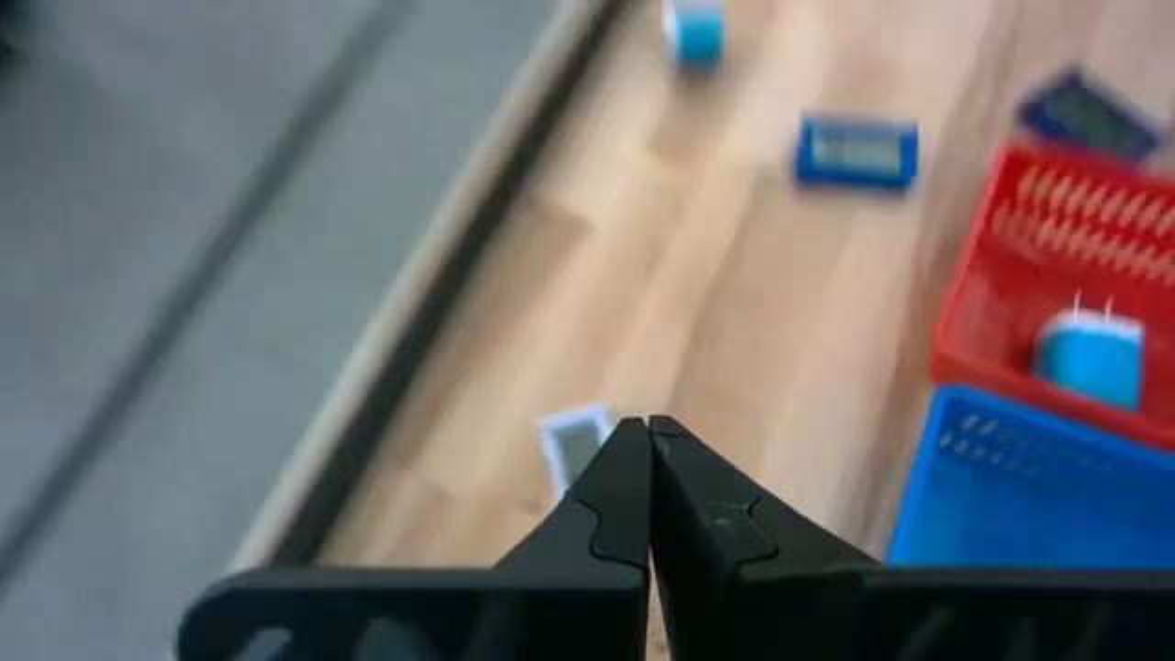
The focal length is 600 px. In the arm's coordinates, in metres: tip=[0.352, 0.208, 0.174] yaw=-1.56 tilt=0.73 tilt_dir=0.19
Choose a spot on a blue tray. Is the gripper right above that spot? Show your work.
Blue tray: pixel (1038, 492)
Spot straight below the gripper: (681, 515)
Offset right in the picture ≈ 0.158 m
Offset up in the picture ≈ 0.006 m
Picture right, in the arm's axes = (cos(yaw), sin(yaw)) = (cos(-1.56), sin(-1.56)) = (0.011, -1.000)
Picture up, in the arm's axes = (-sin(yaw), cos(yaw)) = (1.000, 0.011)
Move = offset right × picture right + offset up × picture up = 0.158 × (0.011, -1.000) + 0.006 × (1.000, 0.011) = (0.008, -0.158) m
New position = tip + move = (0.352, 0.208) + (0.008, -0.158) = (0.360, 0.050) m
Length of the move = √(0.008² + (-0.158)²) = 0.158 m
Lined up (within 0.02 m)? 0.158 ≥ 0.02, so no
